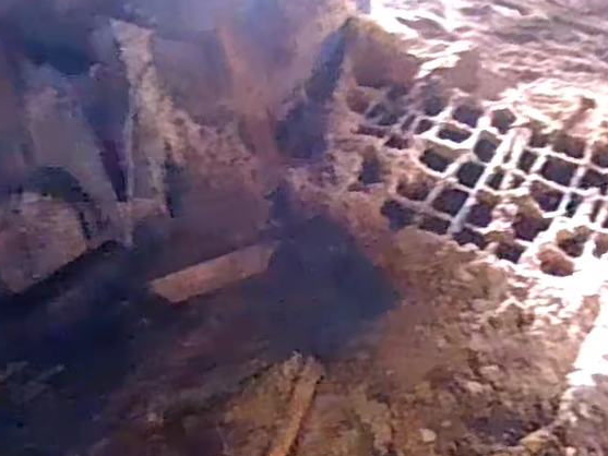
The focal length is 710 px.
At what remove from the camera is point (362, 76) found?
206.0 cm

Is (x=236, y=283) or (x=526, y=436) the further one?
(x=236, y=283)

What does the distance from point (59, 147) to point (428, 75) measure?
3.808 feet

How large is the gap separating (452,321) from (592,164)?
2.098 feet

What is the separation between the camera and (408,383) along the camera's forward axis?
145.2 centimetres

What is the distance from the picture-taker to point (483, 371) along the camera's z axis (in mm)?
1469

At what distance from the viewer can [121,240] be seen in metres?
1.452

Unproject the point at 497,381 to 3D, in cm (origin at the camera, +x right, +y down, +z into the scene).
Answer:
(39.9, 31.6, 145.9)

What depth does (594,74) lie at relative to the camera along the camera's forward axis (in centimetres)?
204.7

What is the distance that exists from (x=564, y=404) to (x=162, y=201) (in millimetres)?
895

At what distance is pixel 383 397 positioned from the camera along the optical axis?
143.5 cm

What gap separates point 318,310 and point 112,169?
20.35 inches

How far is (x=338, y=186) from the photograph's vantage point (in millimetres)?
1779

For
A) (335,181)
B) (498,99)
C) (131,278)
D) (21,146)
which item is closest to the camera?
(21,146)

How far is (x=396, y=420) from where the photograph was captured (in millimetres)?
1403

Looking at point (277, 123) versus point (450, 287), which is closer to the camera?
point (450, 287)

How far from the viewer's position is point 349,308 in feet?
5.085

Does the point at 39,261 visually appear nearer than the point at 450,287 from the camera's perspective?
Yes

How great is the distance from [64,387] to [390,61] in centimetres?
126.4

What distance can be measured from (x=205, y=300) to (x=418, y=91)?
924 millimetres

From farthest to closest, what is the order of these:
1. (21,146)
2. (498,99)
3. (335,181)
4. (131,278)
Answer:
(498,99)
(335,181)
(131,278)
(21,146)

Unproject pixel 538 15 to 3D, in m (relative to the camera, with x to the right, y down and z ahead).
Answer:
(0.762, -0.690, 2.252)

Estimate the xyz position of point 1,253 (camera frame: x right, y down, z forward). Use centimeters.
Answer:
(-54.2, 4.5, 131.9)
